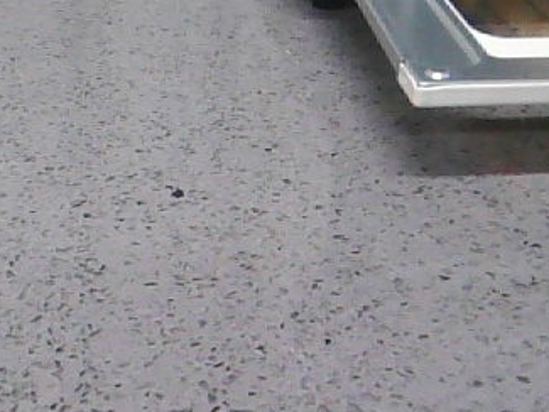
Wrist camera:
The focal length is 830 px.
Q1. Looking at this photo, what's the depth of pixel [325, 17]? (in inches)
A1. Pixel [325, 17] sits about 15.7 in away.

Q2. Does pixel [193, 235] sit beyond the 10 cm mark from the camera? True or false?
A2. True.

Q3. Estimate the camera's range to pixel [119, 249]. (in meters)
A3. Maybe 0.232 m.

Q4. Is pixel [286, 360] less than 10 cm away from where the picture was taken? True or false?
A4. False.

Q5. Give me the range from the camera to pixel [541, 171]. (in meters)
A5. Pixel [541, 171] sits about 0.280 m away.

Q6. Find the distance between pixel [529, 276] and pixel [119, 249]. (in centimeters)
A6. About 11.2 cm.

